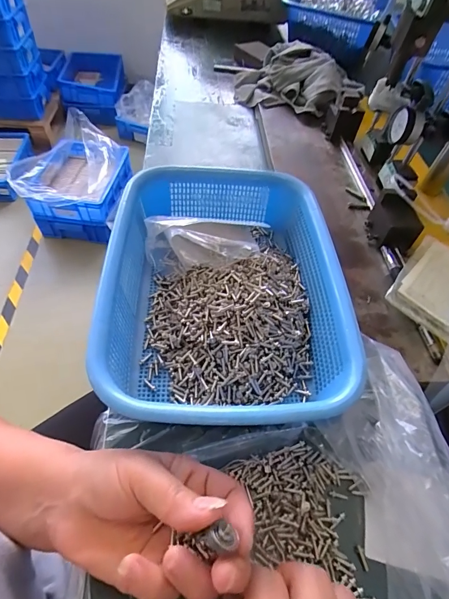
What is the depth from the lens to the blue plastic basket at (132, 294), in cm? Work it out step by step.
Edge pixels: (85, 352), (364, 351)
Actual span across the view: about 26.9 cm
Span in pixels = sqrt((364 - 85)^2 + (352 - 351)^2) = 279 px
Focal length: about 350 px
Depth = focal length * actual span / span in pixels = 350 * 26.9 / 279 = 33.7 cm
